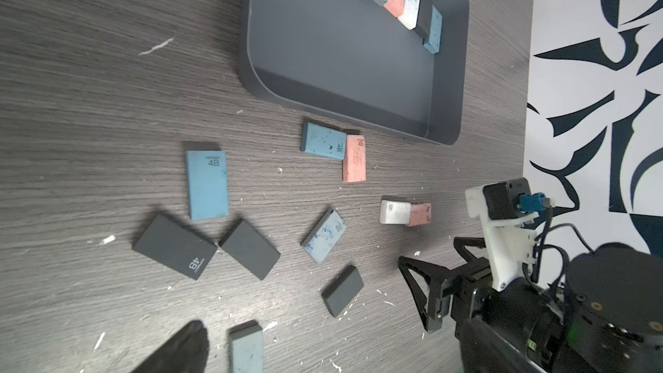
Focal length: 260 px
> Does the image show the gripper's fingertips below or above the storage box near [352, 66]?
Below
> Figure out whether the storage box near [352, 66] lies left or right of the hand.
Right
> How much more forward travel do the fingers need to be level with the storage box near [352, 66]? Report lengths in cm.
23 cm
